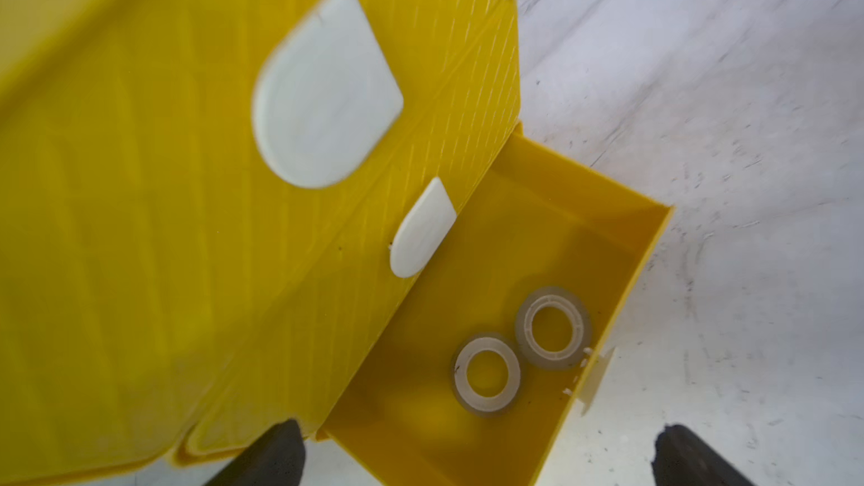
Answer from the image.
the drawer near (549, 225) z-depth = 0.268 m
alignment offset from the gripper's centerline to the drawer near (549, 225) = right by 0.048 m, down by 0.029 m
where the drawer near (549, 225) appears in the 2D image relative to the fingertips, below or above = above
